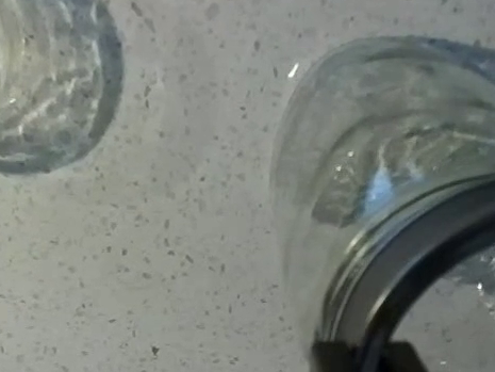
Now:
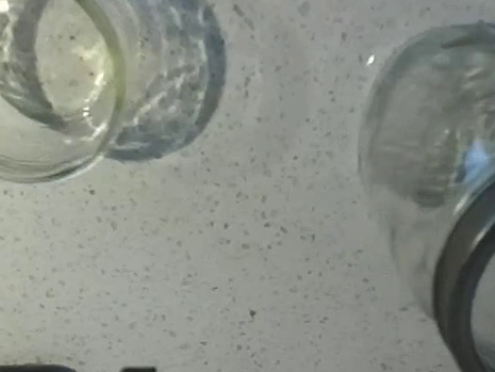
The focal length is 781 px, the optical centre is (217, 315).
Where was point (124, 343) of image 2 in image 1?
out of view
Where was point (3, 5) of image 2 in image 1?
out of view
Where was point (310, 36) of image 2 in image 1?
[218, 43]
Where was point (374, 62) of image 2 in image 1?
[291, 76]
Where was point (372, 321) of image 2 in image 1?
[288, 364]
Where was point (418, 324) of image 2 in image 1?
hidden
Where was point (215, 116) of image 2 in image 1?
[111, 128]
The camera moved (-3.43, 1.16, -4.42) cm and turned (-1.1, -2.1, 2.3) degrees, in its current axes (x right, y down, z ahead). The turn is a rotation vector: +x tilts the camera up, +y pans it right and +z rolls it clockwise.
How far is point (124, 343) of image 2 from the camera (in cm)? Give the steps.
Match in image 1: out of view, so can't triangulate
Estimated depth ~ 43.1 cm
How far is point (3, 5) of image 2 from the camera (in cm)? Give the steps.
Match in image 1: out of view, so can't triangulate
Estimated depth ~ 34.2 cm
